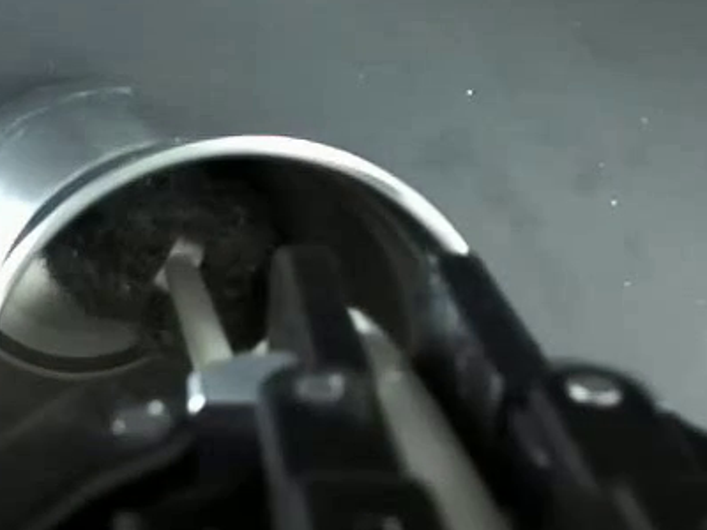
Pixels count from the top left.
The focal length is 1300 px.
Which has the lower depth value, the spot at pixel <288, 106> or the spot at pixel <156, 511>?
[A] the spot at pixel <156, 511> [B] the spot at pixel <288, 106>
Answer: [A]
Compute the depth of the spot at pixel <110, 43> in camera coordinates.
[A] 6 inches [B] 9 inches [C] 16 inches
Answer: [C]
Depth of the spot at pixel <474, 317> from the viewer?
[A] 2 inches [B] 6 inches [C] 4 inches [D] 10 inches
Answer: [B]
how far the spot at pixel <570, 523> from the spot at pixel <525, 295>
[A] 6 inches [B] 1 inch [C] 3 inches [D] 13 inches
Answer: [D]
